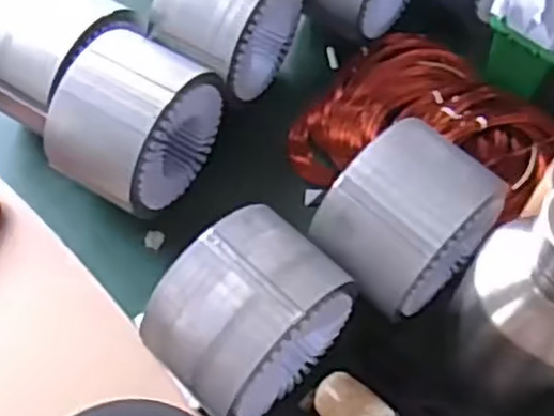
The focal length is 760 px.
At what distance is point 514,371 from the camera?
669mm

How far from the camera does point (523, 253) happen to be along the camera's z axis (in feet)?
1.941

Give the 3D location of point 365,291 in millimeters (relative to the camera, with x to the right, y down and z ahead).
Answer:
(74, 69, 648)

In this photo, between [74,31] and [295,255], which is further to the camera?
[74,31]

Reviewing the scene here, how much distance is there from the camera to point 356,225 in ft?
2.088

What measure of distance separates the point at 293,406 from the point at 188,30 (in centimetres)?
37.7

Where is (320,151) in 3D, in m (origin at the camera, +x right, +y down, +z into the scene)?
(0.047, -0.062, 0.829)

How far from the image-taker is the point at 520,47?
30.97 inches

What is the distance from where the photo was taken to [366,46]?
888 mm

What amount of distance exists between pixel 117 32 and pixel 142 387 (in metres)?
0.336

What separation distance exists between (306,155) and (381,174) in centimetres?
20.1

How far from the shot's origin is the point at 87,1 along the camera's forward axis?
752 mm

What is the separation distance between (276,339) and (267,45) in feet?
1.160

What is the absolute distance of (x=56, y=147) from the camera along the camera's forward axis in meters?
0.704

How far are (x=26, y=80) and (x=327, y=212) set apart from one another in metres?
0.309

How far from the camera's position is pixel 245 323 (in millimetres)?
570

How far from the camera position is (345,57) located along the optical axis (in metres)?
0.893

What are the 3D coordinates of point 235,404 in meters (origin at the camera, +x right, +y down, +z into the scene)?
(-0.032, 0.149, 0.592)

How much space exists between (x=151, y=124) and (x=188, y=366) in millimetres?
208
